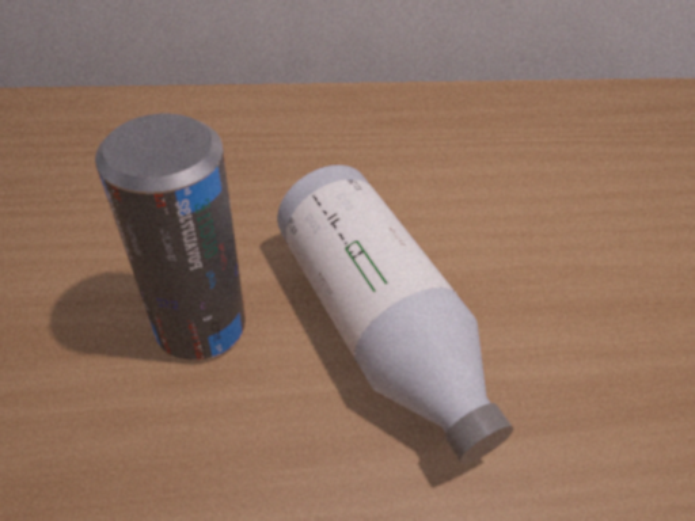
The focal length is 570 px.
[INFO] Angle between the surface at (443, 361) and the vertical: 59 degrees
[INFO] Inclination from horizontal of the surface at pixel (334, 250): 41 degrees
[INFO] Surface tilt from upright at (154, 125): 90 degrees
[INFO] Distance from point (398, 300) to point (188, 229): 4.2 inches
